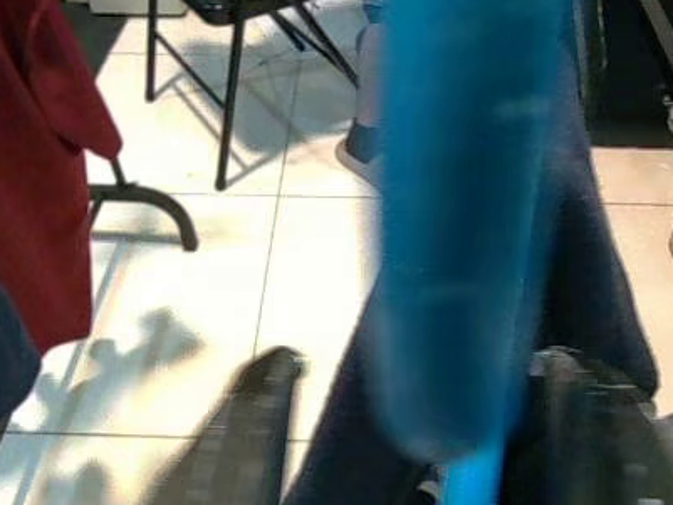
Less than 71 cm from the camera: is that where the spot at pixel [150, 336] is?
No.
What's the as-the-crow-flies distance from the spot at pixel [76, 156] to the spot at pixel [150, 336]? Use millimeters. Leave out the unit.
484
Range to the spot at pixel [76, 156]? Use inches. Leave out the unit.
31.1
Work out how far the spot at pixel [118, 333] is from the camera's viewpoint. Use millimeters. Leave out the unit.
1216
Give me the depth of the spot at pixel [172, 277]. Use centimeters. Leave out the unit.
131.0
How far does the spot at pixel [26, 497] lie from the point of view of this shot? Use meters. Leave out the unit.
0.997
